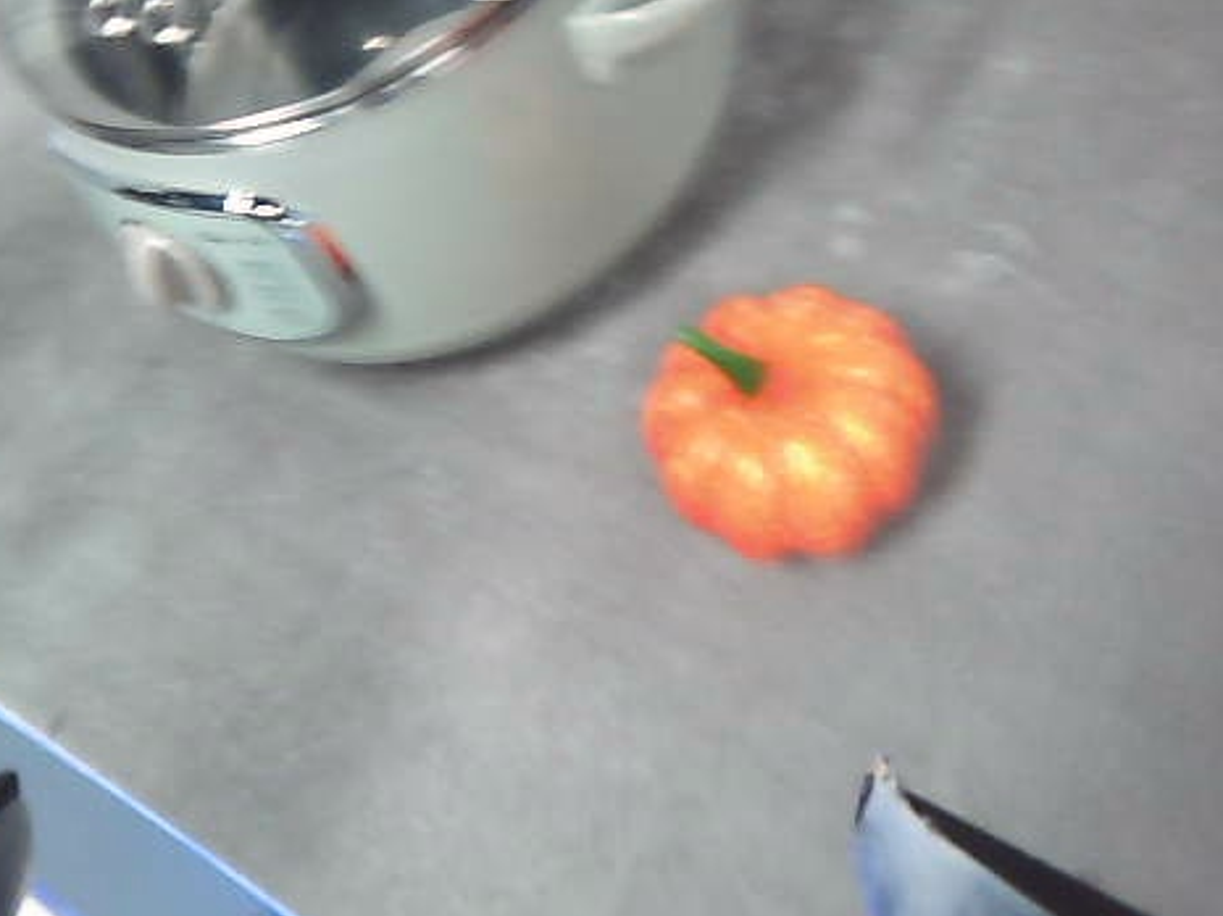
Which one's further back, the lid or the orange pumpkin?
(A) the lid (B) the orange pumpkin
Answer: A
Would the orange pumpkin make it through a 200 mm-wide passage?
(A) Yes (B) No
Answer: A
